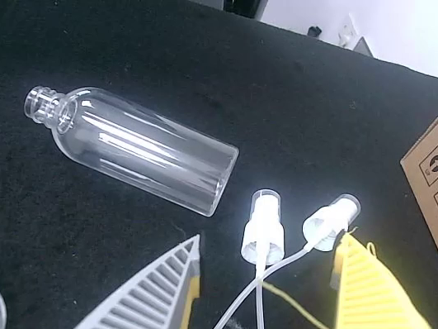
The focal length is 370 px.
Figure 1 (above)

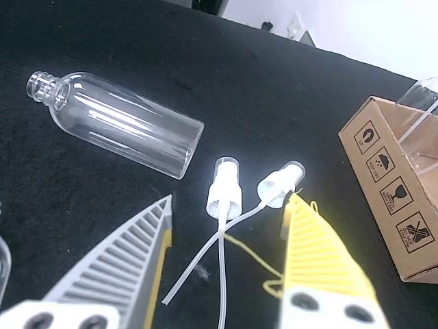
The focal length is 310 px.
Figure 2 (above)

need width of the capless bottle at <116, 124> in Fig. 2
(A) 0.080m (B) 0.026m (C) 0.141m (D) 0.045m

D

